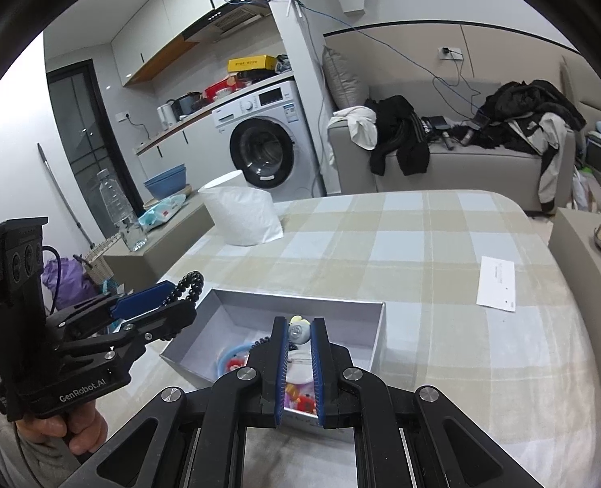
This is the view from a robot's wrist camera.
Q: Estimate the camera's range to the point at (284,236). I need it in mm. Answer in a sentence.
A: From where the picture was taken, the point at (284,236) is about 441 mm away.
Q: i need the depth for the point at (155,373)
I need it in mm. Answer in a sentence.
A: Measured from the camera, the point at (155,373) is 239 mm away.
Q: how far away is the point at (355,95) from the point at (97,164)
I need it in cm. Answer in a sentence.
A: The vector from the point at (97,164) to the point at (355,95) has a length of 216.7 cm.
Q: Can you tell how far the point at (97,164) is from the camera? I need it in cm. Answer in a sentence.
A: The range from the camera to the point at (97,164) is 159.8 cm.
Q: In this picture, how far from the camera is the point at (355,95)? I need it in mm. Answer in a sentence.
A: The point at (355,95) sits 1217 mm from the camera.
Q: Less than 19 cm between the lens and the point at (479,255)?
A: no
